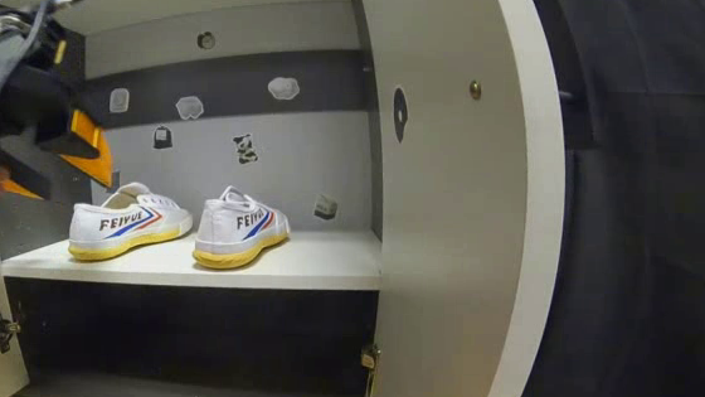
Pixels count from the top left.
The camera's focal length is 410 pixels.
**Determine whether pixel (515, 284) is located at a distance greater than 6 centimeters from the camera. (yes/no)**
Yes.

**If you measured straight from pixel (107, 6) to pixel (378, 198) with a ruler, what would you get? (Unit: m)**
0.545 meters.

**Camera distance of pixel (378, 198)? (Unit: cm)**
55.8 centimeters.

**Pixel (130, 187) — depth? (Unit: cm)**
46.6 centimeters.

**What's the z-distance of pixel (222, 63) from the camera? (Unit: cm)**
62.0 centimeters.

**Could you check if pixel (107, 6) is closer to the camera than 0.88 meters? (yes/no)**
Yes.

